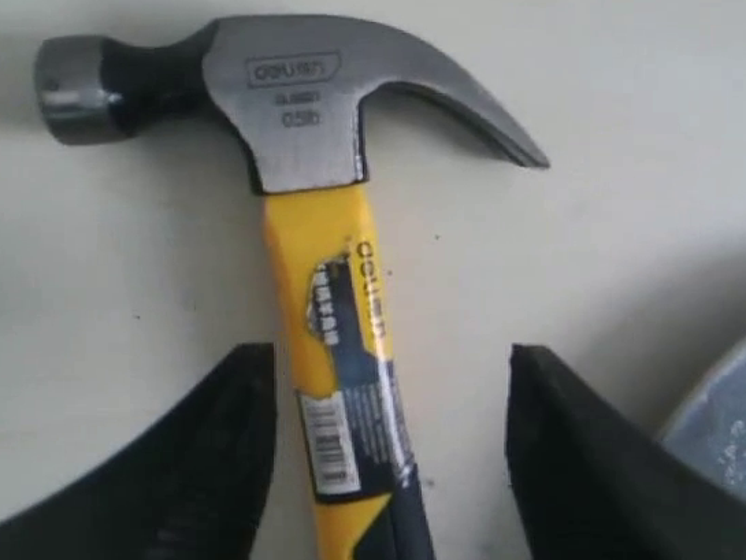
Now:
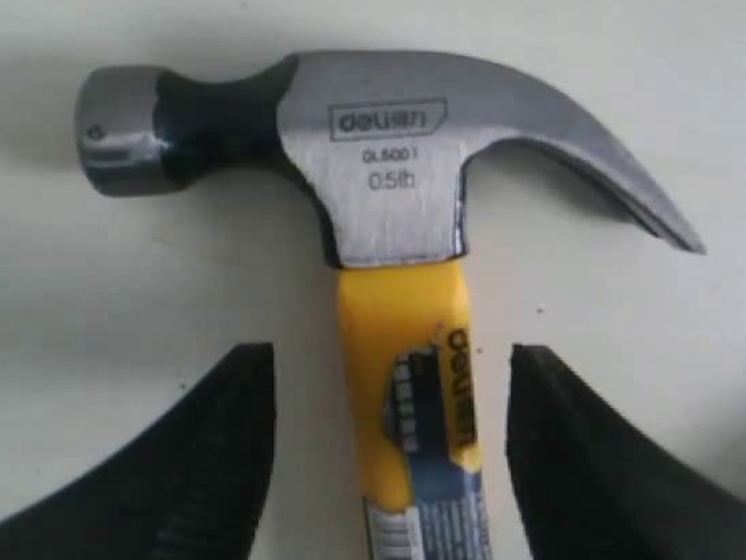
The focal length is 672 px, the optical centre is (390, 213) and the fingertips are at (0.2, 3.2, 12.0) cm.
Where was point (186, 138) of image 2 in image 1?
[129, 93]
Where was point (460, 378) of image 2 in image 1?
[369, 282]
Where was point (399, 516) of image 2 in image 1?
[326, 401]
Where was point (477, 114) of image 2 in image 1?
[365, 62]
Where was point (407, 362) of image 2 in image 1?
[324, 269]
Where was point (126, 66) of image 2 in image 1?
[73, 36]
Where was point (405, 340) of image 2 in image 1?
[321, 251]
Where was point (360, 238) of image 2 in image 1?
[278, 168]
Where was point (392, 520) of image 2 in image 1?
[320, 405]
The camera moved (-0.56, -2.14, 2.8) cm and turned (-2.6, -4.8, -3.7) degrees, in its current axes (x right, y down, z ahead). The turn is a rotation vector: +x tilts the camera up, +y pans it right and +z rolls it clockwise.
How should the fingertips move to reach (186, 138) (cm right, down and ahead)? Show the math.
In image 1: (129, 93)
Lens distortion: small
With the camera's turn undone = (129, 93) rotated by (2.6, 4.8, 3.7) degrees = (199, 51)
Shift in y = 51 - 138 = -87 px
Pixels from centre = 51 - 213 = -162 px
Depth = (focal length · move down - pixels from centre · move ahead) / shift = (672 · (-2.14) - (-162) · 2.8) / (-87) = (-1438.08 - (-453.6)) / (-87) = -984.48 / (-87) = 11.3 cm
Right of the camera = (x - centre x) · depth / focal length = (186 - 390) · 11.3 / 672 = -3.4 cm
Down from the camera = (y - centre y) · depth / focal length = (138 - 213) · 11.3 / 672 = -1.3 cm
Offset = (right, down, depth) - fingertips = (-3.4, -1.3, 11.3) - (0.2, 3.2, 12.0) = (-3.6, -4.5, -0.7) cm
Would closing now pinch that exact spot? no
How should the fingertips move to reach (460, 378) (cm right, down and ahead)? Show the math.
In image 1: (369, 282)
Lens distortion: small
With the camera's turn undone = (369, 282) rotated by (2.6, 4.8, 3.7) degrees = (422, 252)
Shift in y = 252 - 378 = -126 px
Pixels from centre = 252 - 213 = 39 px
Depth = (focal length · move down - pixels from centre · move ahead) / shift = (672 · (-2.14) - 39 · 2.8) / (-126) = (-1438.08 - 109.2) / (-126) = -1547.28 / (-126) = 12.3 cm
Right of the camera = (x - centre x) · depth / focal length = (460 - 390) · 12.3 / 672 = 1.3 cm
Down from the camera = (y - centre y) · depth / focal length = (378 - 213) · 12.3 / 672 = 3.0 cm
Offset = (right, down, depth) - fingertips = (1.3, 3.0, 12.3) - (0.2, 3.2, 12.0) = (1.1, -0.2, 0.3) cm
Would closing now pinch that exact spot? yes
